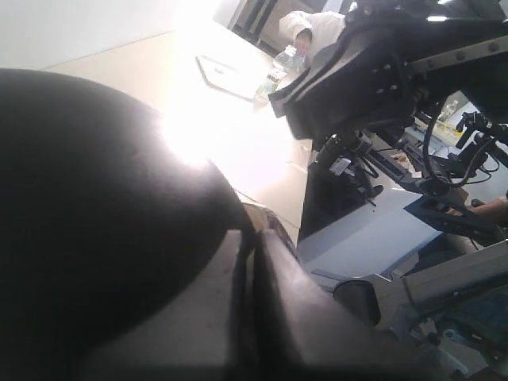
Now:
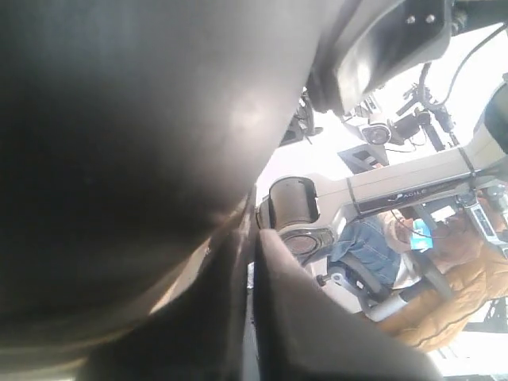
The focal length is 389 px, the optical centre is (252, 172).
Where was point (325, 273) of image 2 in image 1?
[435, 331]
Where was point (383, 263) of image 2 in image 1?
[492, 310]
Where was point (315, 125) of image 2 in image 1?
[373, 185]
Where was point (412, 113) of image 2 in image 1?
[472, 142]
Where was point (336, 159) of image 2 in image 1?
[404, 215]
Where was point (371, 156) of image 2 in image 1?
[439, 203]
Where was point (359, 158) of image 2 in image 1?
[428, 208]
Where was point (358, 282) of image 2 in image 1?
[473, 334]
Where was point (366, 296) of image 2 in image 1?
[487, 348]
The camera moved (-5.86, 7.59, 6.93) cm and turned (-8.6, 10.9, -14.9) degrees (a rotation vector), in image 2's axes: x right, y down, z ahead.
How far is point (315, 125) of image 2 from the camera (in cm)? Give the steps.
Match in image 1: (373, 185)
Lens distortion: small
Without the rotation = (373, 185) rotated by (8.6, -10.9, 14.9) degrees = (297, 148)
Parallax in y = 148 - 125 = 23 px
Pixels from centre = 148 - 172 = -24 px
Depth = (focal length * move down - pixels from centre * move ahead) / parallax = (389 * 7.59 - (-24) * 6.93) / 23 = (2952.51 - (-166.32)) / 23 = 3118.83 / 23 = 135.6 cm
